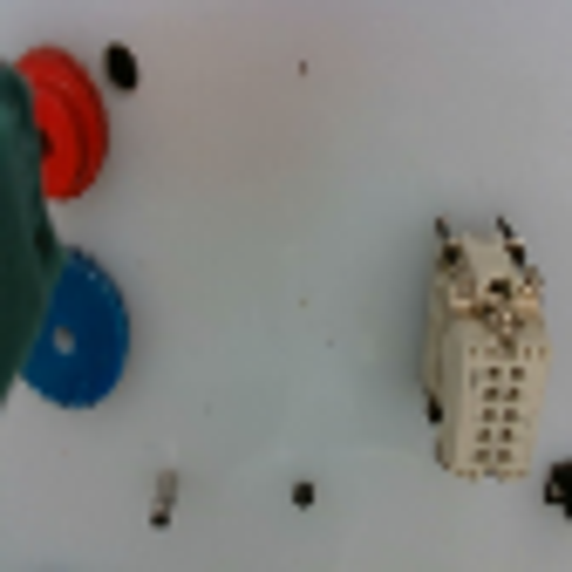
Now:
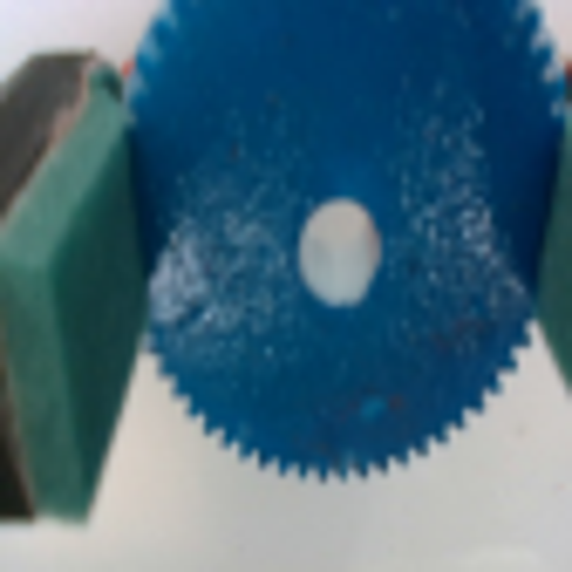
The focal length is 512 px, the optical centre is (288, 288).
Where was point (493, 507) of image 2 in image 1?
out of view
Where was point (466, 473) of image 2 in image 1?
out of view
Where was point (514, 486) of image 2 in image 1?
out of view
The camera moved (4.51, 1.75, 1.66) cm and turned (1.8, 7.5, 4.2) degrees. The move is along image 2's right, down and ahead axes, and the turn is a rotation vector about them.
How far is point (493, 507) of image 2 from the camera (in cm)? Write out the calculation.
Same point in image 1: out of view, so can't triangulate
Estimated depth ≈ 25.3 cm
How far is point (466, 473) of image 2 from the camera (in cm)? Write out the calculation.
Same point in image 1: out of view, so can't triangulate
Estimated depth ≈ 24.2 cm
